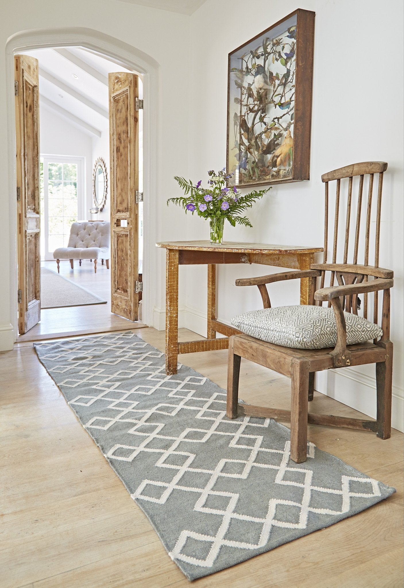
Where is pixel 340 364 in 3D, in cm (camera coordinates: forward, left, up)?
(182, -53, -27)

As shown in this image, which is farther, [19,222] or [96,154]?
[96,154]

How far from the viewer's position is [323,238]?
8.45 ft

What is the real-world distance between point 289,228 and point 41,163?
7.93 metres

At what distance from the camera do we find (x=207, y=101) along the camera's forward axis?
3748 mm

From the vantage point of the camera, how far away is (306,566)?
128 cm

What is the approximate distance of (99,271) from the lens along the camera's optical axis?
8008 millimetres

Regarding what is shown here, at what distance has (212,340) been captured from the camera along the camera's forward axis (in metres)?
3.01

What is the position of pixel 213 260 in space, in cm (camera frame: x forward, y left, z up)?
(288, -7, 20)

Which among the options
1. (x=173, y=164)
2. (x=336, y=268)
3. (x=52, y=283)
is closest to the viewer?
(x=336, y=268)

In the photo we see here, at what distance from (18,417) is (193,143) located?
265 centimetres

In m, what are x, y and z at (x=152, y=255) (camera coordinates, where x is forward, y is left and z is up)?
(4.09, 0.42, 0.33)

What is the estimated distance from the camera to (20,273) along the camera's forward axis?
147 inches

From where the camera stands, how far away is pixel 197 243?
2.97 meters

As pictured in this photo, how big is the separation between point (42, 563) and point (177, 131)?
3.43 metres

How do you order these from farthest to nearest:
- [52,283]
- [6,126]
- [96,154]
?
[96,154] → [52,283] → [6,126]

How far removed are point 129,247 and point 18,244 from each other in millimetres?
995

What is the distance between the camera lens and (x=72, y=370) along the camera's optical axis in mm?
2920

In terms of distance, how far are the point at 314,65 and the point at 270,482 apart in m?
2.12

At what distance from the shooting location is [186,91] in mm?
4004

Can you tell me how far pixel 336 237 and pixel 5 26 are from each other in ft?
8.90

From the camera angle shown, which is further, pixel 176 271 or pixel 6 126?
pixel 6 126

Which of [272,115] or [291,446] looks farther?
[272,115]
